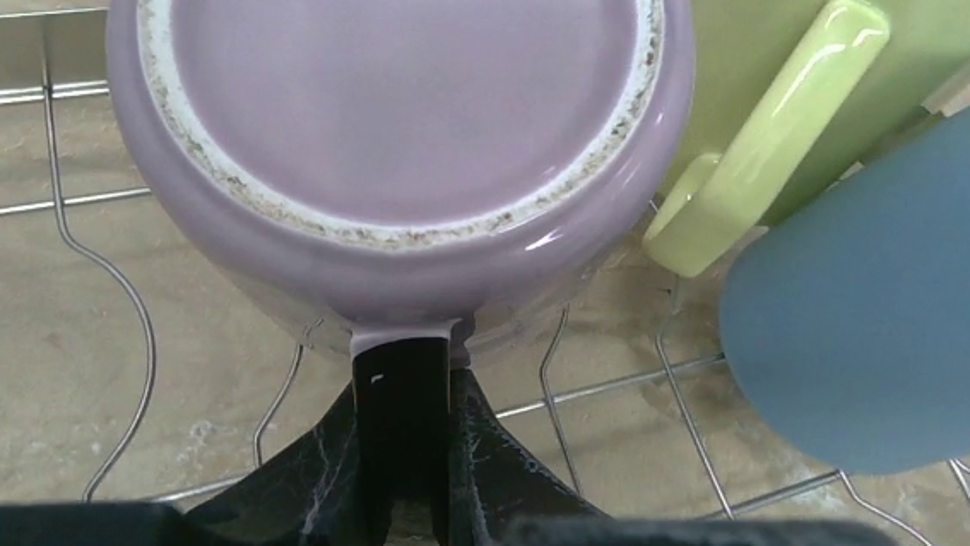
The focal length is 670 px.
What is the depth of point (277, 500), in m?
0.079
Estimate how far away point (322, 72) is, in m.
0.086
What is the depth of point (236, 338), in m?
0.217
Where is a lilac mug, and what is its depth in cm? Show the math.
Location: (402, 74)
Opposite edges: (117, 112), (686, 112)
Apparent size = 686 - 117 = 569 px
True size ~ 7.5 cm
Distance = focal length * true size / apparent size = 670 * 7.5 / 569 = 8.8 cm
